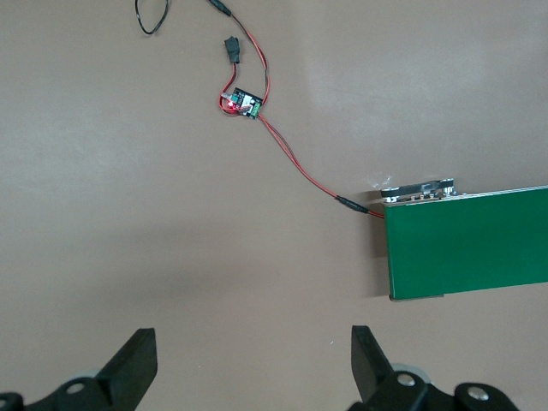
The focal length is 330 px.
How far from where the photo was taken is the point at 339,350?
60.7cm

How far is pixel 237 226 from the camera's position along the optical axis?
1.888ft

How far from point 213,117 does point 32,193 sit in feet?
1.131

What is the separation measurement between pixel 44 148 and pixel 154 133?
19.4 cm

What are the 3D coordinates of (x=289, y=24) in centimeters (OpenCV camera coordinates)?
(2.1, -29.4, 52.5)

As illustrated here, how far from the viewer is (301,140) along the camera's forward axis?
552 mm

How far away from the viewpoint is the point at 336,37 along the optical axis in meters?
0.527

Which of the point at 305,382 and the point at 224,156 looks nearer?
the point at 224,156

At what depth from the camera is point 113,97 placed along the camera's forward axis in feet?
1.792

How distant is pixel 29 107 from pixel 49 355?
0.451 metres

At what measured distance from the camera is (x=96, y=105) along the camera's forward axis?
549 millimetres

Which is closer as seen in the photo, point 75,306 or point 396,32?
point 396,32

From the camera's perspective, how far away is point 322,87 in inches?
21.20

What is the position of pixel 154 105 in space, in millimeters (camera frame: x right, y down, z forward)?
(-202, -171, 547)

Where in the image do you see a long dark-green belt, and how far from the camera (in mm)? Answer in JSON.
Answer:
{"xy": [471, 253], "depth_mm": 501}

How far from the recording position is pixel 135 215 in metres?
0.575

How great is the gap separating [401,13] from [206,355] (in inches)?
26.51

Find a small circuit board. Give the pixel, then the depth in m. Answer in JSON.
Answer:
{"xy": [241, 103], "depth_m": 0.535}
